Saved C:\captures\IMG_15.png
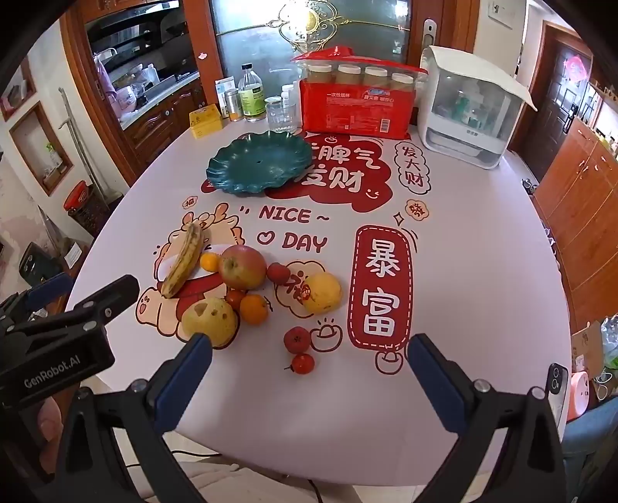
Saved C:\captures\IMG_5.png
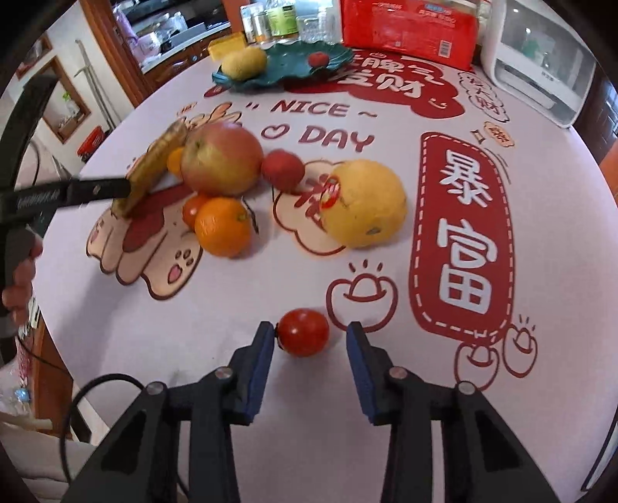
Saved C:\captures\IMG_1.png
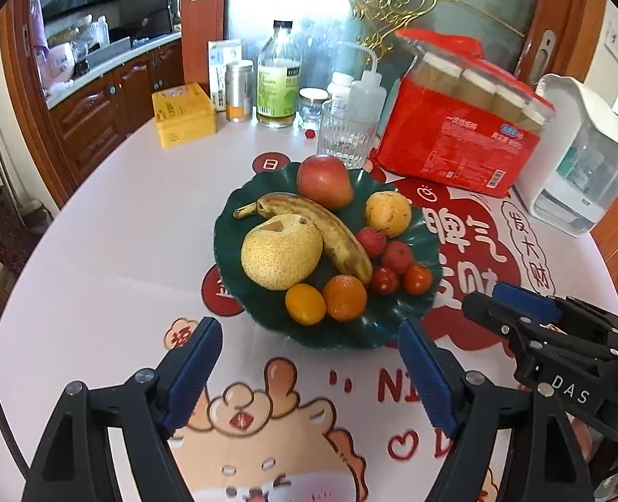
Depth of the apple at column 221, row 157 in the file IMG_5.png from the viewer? The apple at column 221, row 157 in the file IMG_5.png is at a depth of 141 millimeters.
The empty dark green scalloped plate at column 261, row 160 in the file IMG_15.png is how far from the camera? The distance between the camera and the empty dark green scalloped plate at column 261, row 160 in the file IMG_15.png comes out to 501 millimeters.
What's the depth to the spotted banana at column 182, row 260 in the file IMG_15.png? The spotted banana at column 182, row 260 in the file IMG_15.png appears at a camera distance of 340 millimeters.
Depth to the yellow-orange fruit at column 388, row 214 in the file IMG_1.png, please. The camera is separated from the yellow-orange fruit at column 388, row 214 in the file IMG_1.png by 273 millimeters.
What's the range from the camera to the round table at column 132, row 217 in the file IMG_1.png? The round table at column 132, row 217 in the file IMG_1.png lies at roughly 292 millimeters from the camera.
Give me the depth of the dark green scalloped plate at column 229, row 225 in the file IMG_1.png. The image puts the dark green scalloped plate at column 229, row 225 in the file IMG_1.png at a depth of 273 millimeters.
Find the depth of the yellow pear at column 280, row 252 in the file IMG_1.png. Along the camera's viewing axis, the yellow pear at column 280, row 252 in the file IMG_1.png is 214 millimeters out.
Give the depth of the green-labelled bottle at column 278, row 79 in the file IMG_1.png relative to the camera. From the lens, the green-labelled bottle at column 278, row 79 in the file IMG_1.png is about 373 millimeters away.
